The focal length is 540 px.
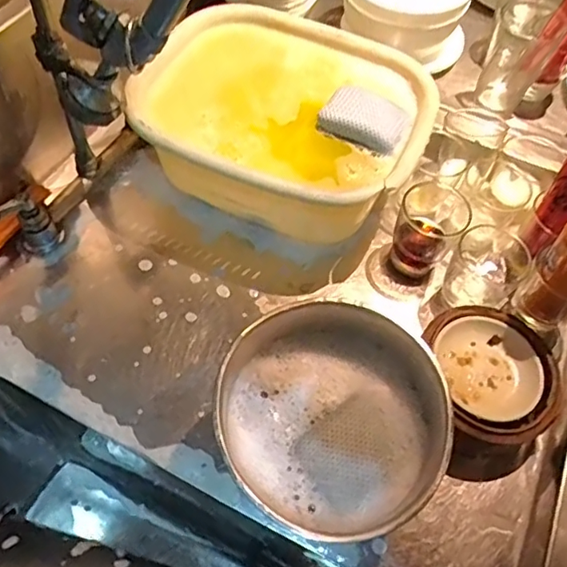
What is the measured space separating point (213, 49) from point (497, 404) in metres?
0.53

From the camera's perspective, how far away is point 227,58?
663 mm

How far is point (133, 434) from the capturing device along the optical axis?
54.0 centimetres

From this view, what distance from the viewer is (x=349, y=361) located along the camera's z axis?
20.60 inches

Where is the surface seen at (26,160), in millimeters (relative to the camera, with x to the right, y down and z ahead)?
(-323, -155, 673)

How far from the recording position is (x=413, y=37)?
758mm

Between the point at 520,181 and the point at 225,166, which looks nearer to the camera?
the point at 225,166

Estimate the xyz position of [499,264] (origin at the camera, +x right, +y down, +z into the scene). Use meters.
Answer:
(0.246, -0.022, 0.612)

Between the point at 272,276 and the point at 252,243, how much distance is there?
0.06 meters

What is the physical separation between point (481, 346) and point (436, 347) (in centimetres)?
4.9

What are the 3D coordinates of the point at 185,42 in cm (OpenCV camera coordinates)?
(-12.6, -31.0, 68.9)

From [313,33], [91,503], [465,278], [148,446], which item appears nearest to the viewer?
[148,446]

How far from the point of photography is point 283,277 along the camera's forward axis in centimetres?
64.0

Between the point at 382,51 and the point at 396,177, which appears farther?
the point at 382,51

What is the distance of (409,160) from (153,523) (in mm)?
652

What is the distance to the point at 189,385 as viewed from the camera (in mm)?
570

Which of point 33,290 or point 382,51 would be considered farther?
point 382,51

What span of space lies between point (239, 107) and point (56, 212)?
0.845 ft

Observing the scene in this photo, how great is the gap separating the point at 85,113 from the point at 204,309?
242mm

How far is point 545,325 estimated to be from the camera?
614 mm

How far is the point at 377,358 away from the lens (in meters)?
0.52

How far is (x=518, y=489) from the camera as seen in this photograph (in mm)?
538

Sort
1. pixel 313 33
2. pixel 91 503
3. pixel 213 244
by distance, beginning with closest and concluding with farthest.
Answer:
pixel 213 244
pixel 313 33
pixel 91 503
